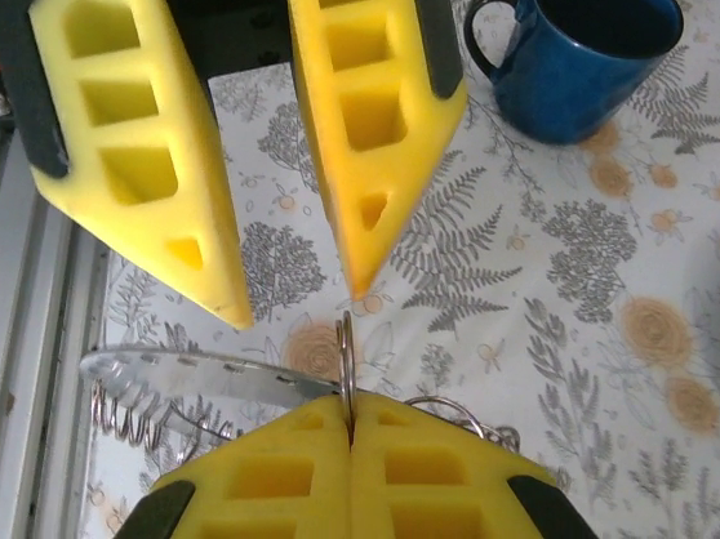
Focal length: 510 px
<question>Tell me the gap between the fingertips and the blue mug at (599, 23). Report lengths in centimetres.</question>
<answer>It measures 34.2cm.</answer>
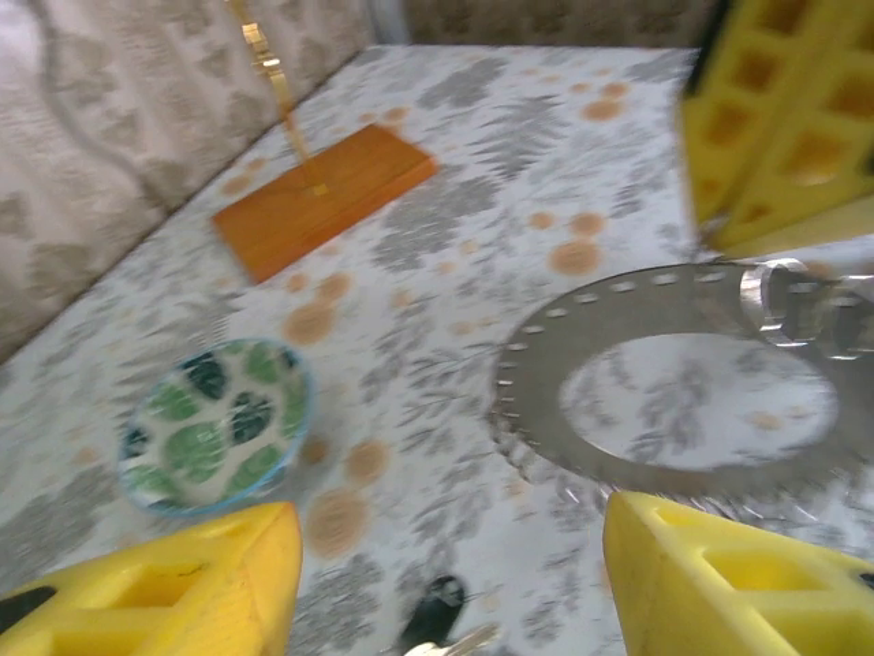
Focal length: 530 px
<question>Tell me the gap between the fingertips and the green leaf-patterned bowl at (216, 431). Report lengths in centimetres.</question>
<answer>It measures 32.0cm.</answer>
